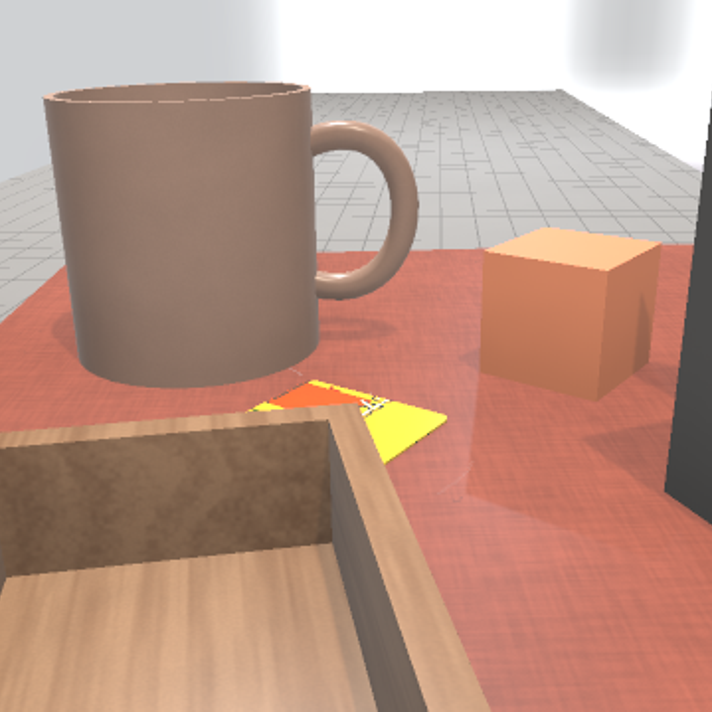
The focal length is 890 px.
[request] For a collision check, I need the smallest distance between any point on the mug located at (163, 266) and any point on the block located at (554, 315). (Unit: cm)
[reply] 3.4
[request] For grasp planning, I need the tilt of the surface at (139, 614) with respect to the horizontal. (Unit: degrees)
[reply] 0
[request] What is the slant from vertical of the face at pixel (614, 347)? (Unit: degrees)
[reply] 0
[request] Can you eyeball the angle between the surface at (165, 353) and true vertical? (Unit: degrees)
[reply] 0
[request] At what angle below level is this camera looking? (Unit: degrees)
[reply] 21
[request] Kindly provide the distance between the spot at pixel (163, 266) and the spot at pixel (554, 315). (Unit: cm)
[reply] 12.3
